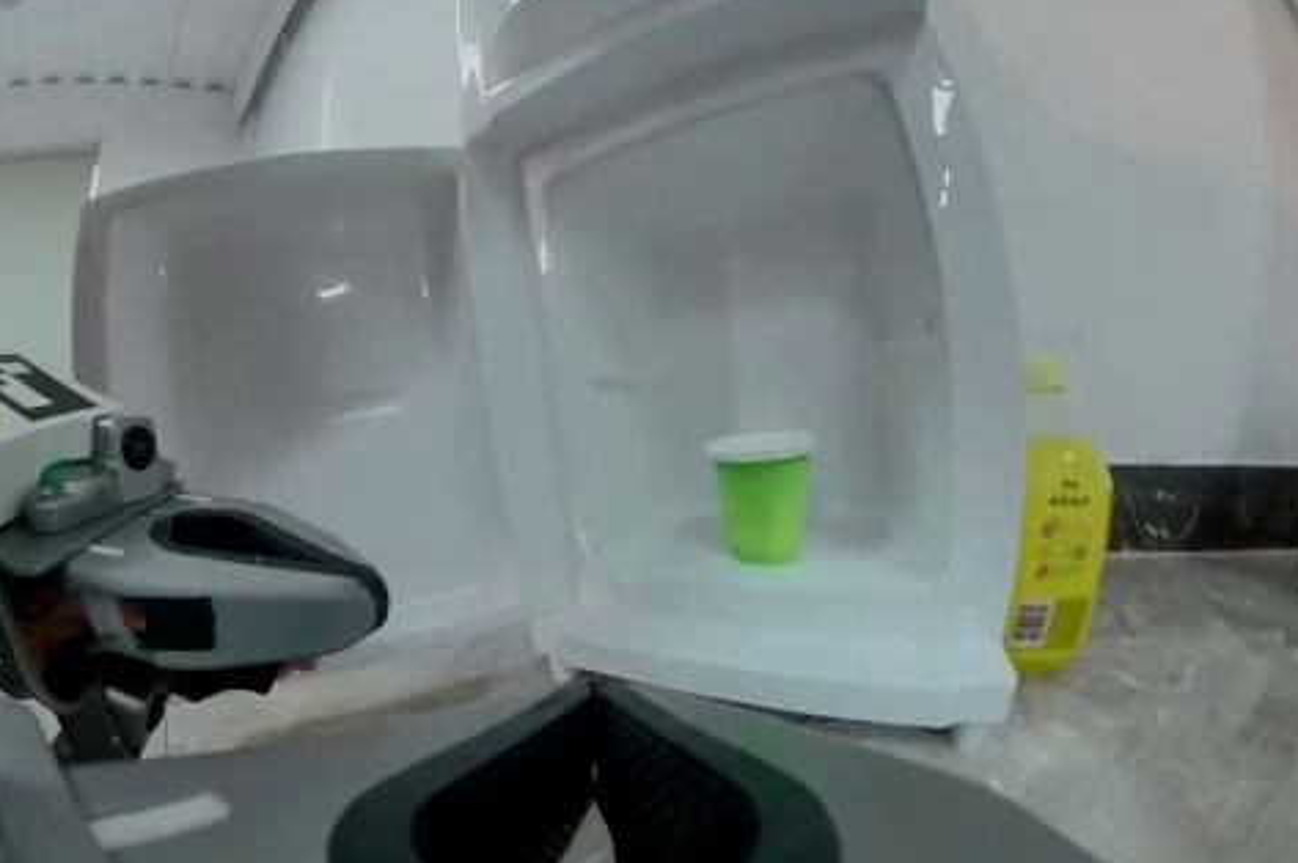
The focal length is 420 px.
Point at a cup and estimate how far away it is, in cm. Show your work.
Position in the image: (760, 498)
Endpoints: (721, 498), (809, 498)
Span in pixels = 809 - 721 = 88 px
Actual span ~ 5.6 cm
Distance from the camera = focal length * actual span / span in pixels = 420 * 5.6 / 88 = 26.7 cm
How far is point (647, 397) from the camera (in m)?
0.340
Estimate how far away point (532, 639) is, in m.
0.295
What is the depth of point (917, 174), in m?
0.142
